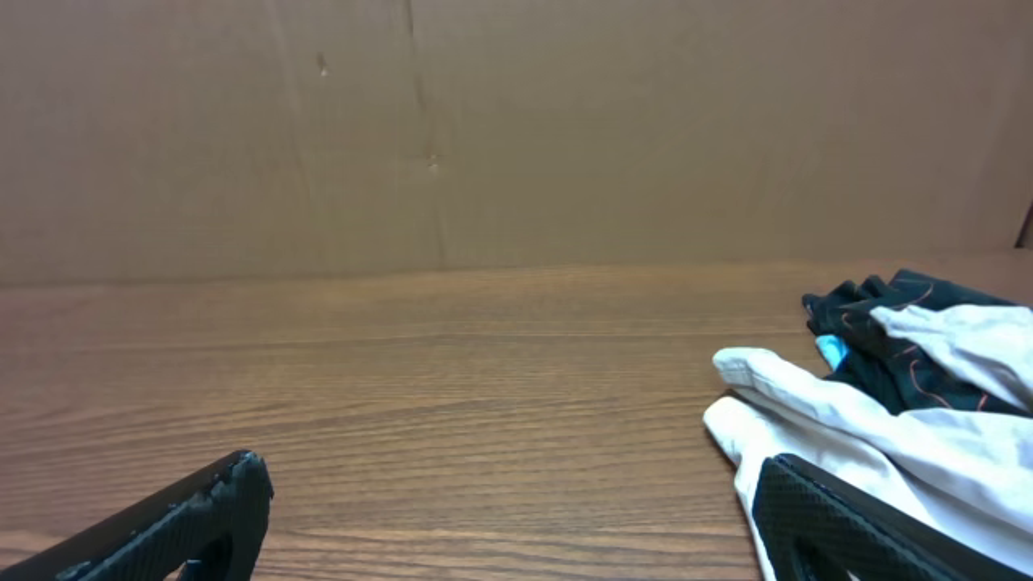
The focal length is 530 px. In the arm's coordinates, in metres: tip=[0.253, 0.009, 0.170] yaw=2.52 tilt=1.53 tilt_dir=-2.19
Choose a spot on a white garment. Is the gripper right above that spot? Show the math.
White garment: at (974, 338)
Going straight down, the gripper lands: below the image
Gap right in the image ≈ 0.299 m
Gap up in the image ≈ 0.228 m
Image right, in the arm's axes = (cos(yaw), sin(yaw)) = (cos(2.52), sin(2.52)) = (-0.813, 0.582)
Image up, in the arm's axes = (-sin(yaw), cos(yaw)) = (-0.582, -0.813)
Move = gap right * image right + gap up * image up = 0.299 * (-0.813, 0.582) + 0.228 * (-0.582, -0.813) = (-0.376, -0.011) m
Goal = tip + move = (0.253, 0.009) + (-0.376, -0.011) = (-0.123, -0.002) m
Distance to move = sqrt((-0.376)^2 + (-0.011)^2) = 0.376 m
Lined up (within 0.02 m)? 0.376 >= 0.02, so no
